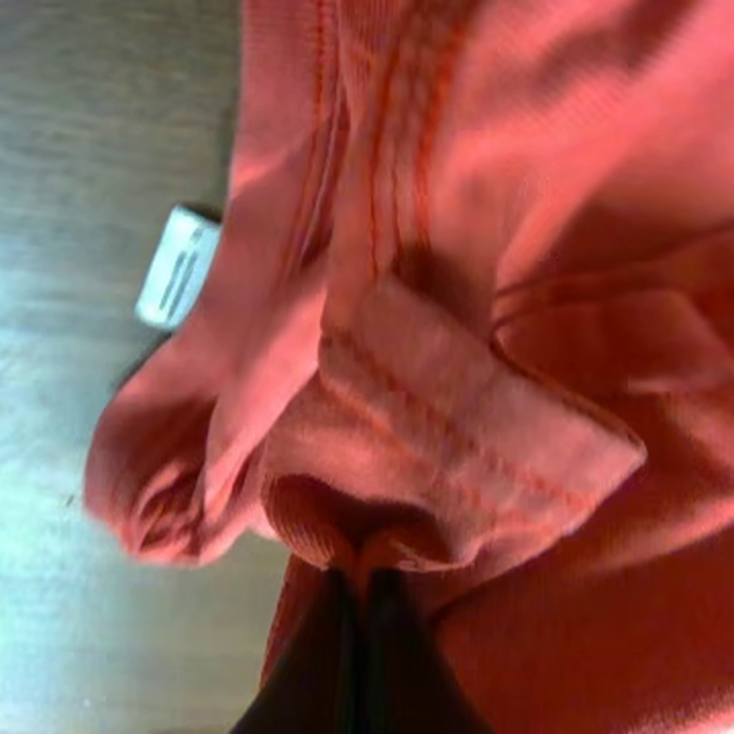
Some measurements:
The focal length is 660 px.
[request] Check whether the small white tag at (188, 245) measures more than 3cm from side to side.
A: Yes
B: No
[reply] B
[request] Now find how far the small white tag at (188, 245) is from the red cloth at (586, 368).
A: 20cm
B: 10cm
C: 41cm
[reply] B
